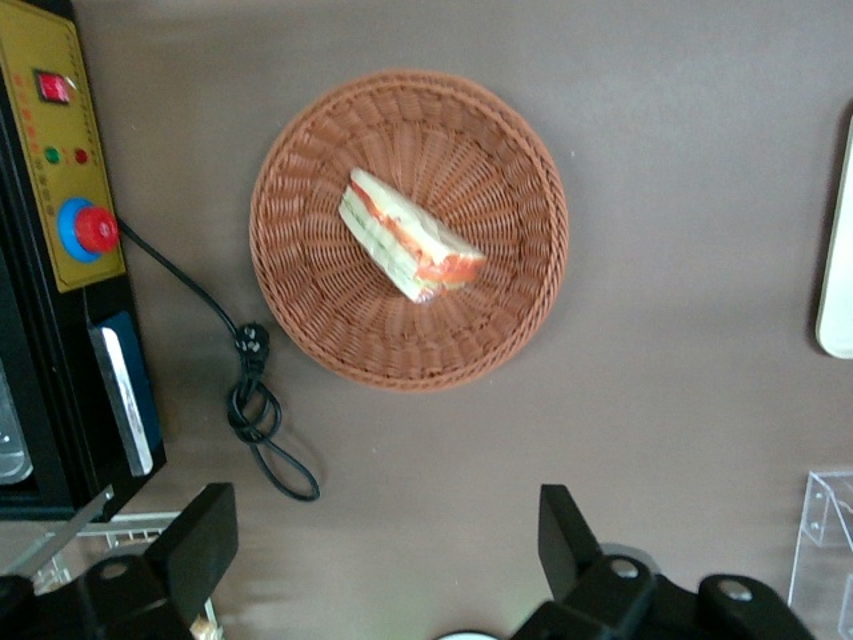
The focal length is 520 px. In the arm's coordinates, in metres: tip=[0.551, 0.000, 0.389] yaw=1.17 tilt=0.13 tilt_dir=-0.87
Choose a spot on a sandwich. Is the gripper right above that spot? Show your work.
Sandwich: at (407, 240)
Going straight down, the gripper lands at: (437, 274)
Gap right in the picture: about -0.020 m
Gap up in the picture: about 0.048 m
Picture right, in the arm's axes = (cos(yaw), sin(yaw)) = (cos(1.17), sin(1.17)) = (0.390, 0.921)
Picture up, in the arm's axes = (-sin(yaw), cos(yaw)) = (-0.921, 0.390)
Move = gap right * picture right + gap up * picture up = -0.020 * (0.390, 0.921) + 0.048 * (-0.921, 0.390) = (-0.052, 0.000) m
New position = tip + move = (0.551, 0.000) + (-0.052, 0.000) = (0.499, 0.000) m
Distance to move = sqrt((-0.052)^2 + 0.000^2) = 0.052 m
Lined up (within 0.02 m)? 0.052 >= 0.02, so no
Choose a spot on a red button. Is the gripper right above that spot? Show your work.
Red button: at (80, 227)
Going straight down, the gripper lands at: (437, 274)
Gap right in the picture: about -0.313 m
Gap up in the picture: about 0.059 m
Picture right, in the arm's axes = (cos(yaw), sin(yaw)) = (cos(1.17), sin(1.17)) = (0.390, 0.921)
Picture up, in the arm's axes = (-sin(yaw), cos(yaw)) = (-0.921, 0.390)
Move = gap right * picture right + gap up * picture up = -0.313 * (0.390, 0.921) + 0.059 * (-0.921, 0.390) = (-0.176, -0.265) m
New position = tip + move = (0.551, 0.000) + (-0.176, -0.265) = (0.375, -0.265) m
Distance to move = sqrt((-0.176)^2 + (-0.265)^2) = 0.318 m
Lined up (within 0.02 m)? 0.318 >= 0.02, so no
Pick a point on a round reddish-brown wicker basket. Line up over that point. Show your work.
Round reddish-brown wicker basket: at (300, 322)
Going straight down, the gripper lands at: (437, 274)
Gap right in the picture: about -0.135 m
Gap up in the picture: about -0.039 m
Picture right, in the arm's axes = (cos(yaw), sin(yaw)) = (cos(1.17), sin(1.17)) = (0.390, 0.921)
Picture up, in the arm's axes = (-sin(yaw), cos(yaw)) = (-0.921, 0.390)
Move = gap right * picture right + gap up * picture up = -0.135 * (0.390, 0.921) + (-0.039) * (-0.921, 0.390) = (-0.017, -0.140) m
New position = tip + move = (0.551, 0.000) + (-0.017, -0.140) = (0.534, -0.140) m
Distance to move = sqrt((-0.017)^2 + (-0.140)^2) = 0.141 m
Already lined up (within 0.02 m)? 0.141 >= 0.02, so no
